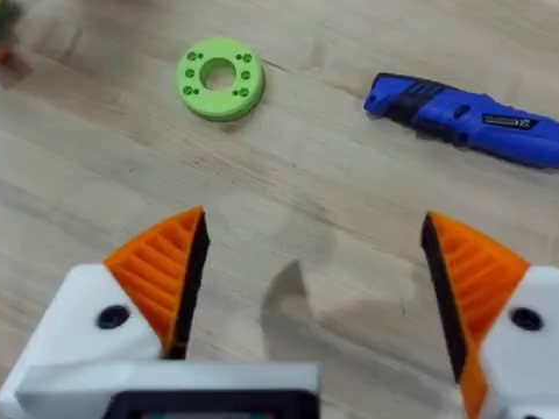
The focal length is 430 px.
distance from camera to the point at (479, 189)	40.8cm
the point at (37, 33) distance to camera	49.2cm
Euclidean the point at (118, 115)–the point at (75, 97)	5.4cm
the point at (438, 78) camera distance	43.5cm
